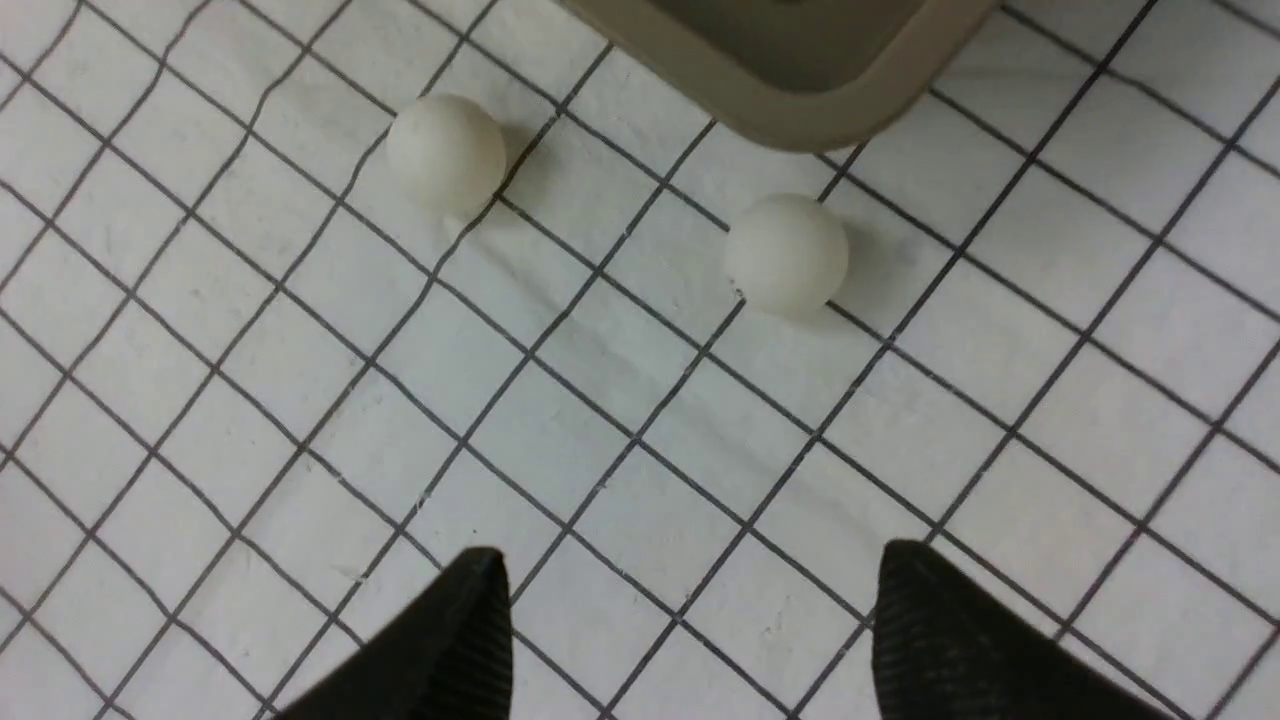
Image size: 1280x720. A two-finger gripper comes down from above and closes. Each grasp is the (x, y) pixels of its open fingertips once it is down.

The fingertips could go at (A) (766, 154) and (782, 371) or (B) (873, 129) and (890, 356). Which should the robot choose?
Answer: A

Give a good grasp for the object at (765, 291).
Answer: [[710, 194], [869, 319]]

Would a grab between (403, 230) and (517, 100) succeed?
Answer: Yes

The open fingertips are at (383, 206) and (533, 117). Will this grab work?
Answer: Yes

